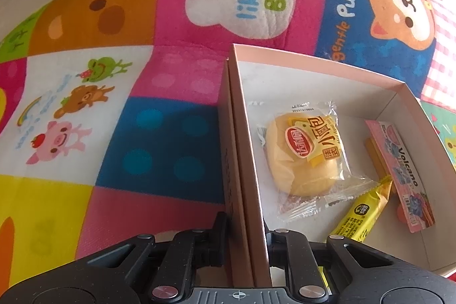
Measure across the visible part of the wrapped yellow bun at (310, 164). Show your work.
True size ~ 8.4 cm
Edge pixels: (287, 109), (328, 206)
Size in pixels = sqrt((328 - 287)**2 + (206 - 109)**2) = 105 px
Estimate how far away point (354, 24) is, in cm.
25.8
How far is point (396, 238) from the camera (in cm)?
17.3
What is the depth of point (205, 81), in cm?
24.1
